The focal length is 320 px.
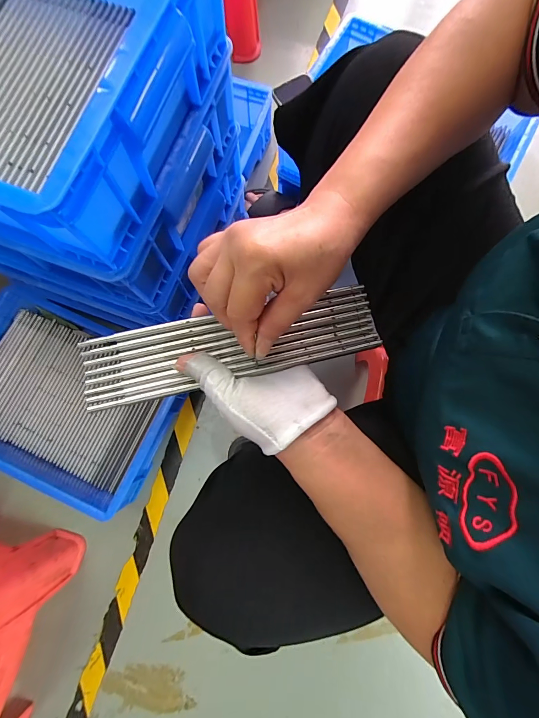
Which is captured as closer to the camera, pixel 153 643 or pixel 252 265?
pixel 252 265

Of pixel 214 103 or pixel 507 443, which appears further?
pixel 214 103

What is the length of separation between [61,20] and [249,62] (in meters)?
0.702

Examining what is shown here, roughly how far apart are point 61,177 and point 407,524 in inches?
13.42

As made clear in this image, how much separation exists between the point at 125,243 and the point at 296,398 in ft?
0.724

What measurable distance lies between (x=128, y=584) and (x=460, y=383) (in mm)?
723

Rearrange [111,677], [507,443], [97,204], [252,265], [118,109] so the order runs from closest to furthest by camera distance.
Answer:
1. [507,443]
2. [252,265]
3. [118,109]
4. [97,204]
5. [111,677]

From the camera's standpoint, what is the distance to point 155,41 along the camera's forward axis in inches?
9.67

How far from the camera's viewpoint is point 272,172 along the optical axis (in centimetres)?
78.2

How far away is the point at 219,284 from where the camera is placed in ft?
0.741

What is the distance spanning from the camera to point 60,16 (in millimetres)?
334

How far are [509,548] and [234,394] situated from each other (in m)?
0.176

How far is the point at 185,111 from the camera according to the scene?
13.24 inches

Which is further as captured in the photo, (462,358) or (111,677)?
(111,677)

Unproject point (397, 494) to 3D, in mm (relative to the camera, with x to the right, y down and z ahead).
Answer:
(100, 106, 251)

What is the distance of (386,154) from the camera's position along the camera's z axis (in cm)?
21.7

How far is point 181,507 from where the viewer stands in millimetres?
646

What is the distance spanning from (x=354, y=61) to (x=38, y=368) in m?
0.723

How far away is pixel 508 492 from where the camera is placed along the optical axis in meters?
0.162

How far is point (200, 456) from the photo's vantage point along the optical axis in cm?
67.2

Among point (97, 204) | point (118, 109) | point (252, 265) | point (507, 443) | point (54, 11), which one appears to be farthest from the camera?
point (54, 11)

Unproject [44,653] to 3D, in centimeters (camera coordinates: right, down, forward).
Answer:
(-42.2, 55.3, 60.6)

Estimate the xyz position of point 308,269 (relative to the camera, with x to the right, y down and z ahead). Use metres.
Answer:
(0.026, -0.059, 0.213)
